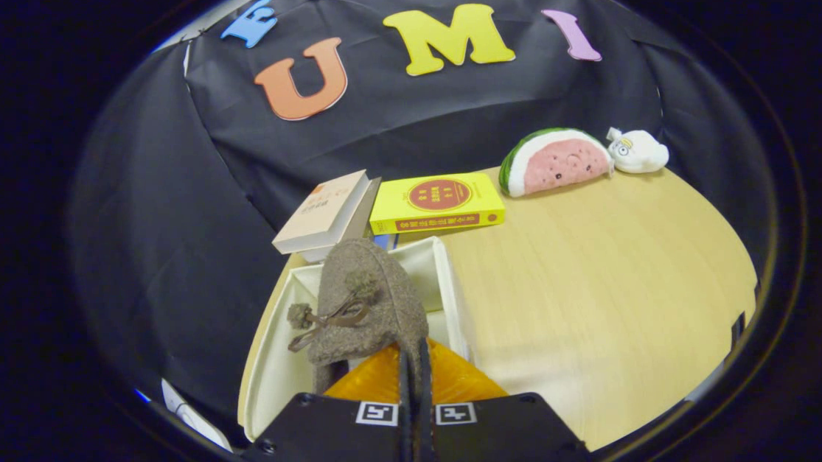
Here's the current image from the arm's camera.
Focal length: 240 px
Q1. To reach the open white box at [276, 365], which is stationary, would the yellow book move closer to the camera or farther from the camera?
A1. closer

Q2. Horizontal direction for moving the open white box at [276, 365] to the watermelon plush? (left/right)
A2. right

Q3. which direction in depth does the open white box at [276, 365] travel to get to the watermelon plush: farther from the camera or closer to it?
A3. farther

Q4. In this wrist-camera shot, is the open white box at [276, 365] to the right or the left of the yellow book?
A4. left

Q5. To put the open white box at [276, 365] at the watermelon plush, which way in the frame must it move? Answer with up or down.
A5. up

